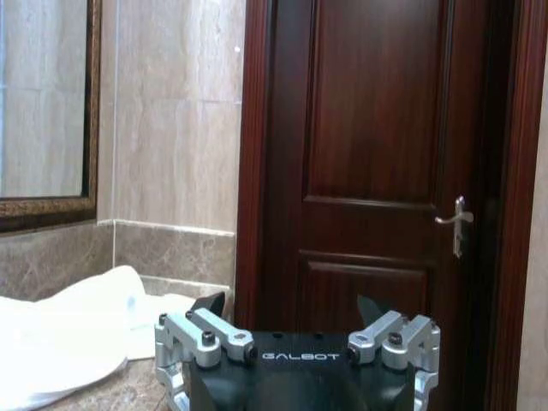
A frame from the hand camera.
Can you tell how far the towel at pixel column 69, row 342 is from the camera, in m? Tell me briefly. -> Somewhere near 0.436 metres.
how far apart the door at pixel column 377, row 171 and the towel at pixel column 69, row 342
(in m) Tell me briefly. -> Best guess: 0.829 metres.
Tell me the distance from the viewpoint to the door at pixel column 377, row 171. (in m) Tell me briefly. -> Roughly 0.895 metres.
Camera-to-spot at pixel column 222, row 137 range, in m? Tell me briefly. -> 0.825 metres or so.
